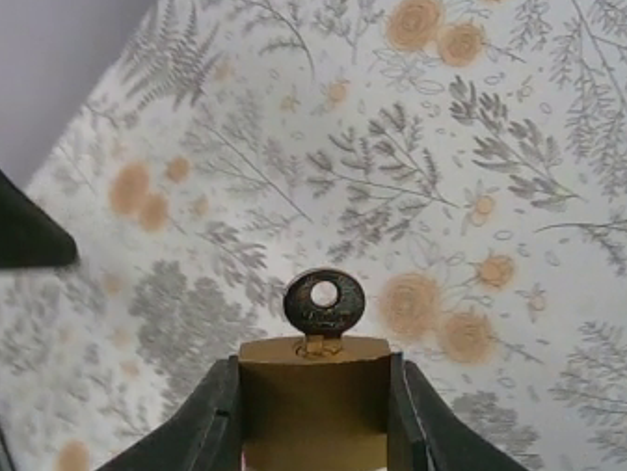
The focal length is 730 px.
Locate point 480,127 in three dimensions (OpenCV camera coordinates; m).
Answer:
(0.095, -0.061, 0.418)

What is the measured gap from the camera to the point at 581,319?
1.168 feet

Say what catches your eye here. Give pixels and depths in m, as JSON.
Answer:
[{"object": "brass padlock", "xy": [315, 408], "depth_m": 0.137}, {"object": "dark key", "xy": [324, 300], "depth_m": 0.138}]

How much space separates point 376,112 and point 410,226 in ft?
0.270

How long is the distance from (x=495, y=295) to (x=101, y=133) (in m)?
0.391

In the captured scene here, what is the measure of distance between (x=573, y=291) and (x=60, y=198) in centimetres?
45.5

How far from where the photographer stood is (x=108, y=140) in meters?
0.626

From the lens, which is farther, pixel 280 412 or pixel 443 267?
pixel 443 267

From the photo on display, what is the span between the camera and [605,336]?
0.347 metres

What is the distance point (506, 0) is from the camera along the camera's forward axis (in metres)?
0.431

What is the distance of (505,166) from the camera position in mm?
403

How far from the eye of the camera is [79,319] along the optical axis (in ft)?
1.924

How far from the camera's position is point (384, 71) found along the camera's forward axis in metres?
0.470

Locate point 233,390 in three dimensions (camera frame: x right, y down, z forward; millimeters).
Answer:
(-14, 26, 123)

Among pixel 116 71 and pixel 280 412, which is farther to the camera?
pixel 116 71

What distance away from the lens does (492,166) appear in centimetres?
40.7

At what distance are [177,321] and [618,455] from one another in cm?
30.8

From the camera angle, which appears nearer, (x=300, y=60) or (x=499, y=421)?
(x=499, y=421)
